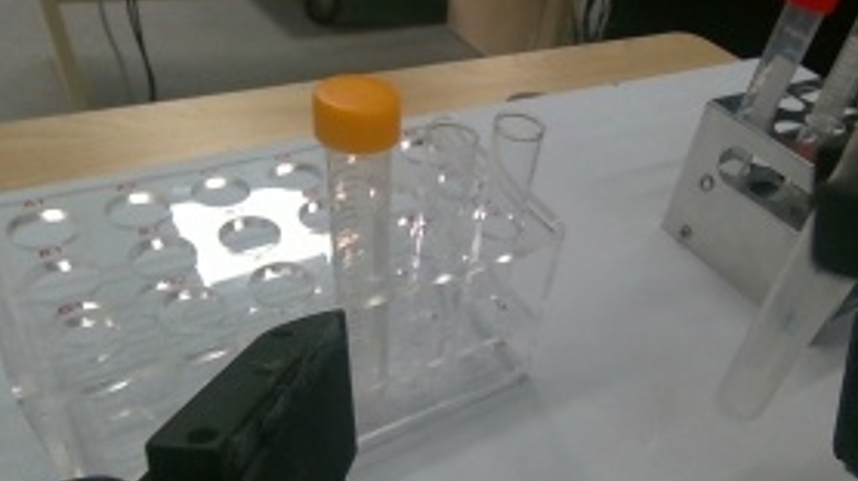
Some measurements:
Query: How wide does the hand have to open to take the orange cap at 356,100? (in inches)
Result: 0.8
